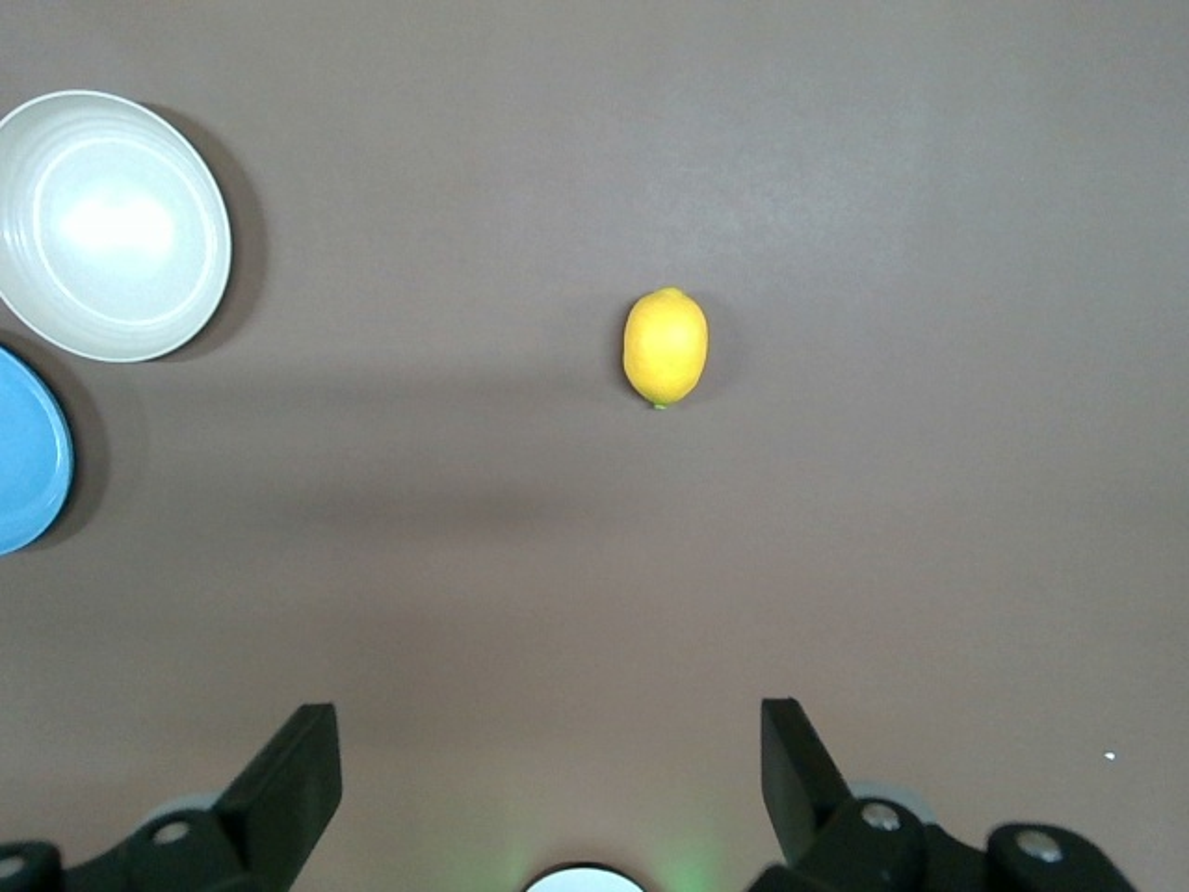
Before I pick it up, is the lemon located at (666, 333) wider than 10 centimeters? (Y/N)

N

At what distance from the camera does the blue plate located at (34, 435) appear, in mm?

595 millimeters

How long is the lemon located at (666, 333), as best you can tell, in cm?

8.9 centimeters

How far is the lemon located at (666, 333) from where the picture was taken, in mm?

517 millimeters

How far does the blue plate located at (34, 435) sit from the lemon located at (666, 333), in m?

0.531 meters

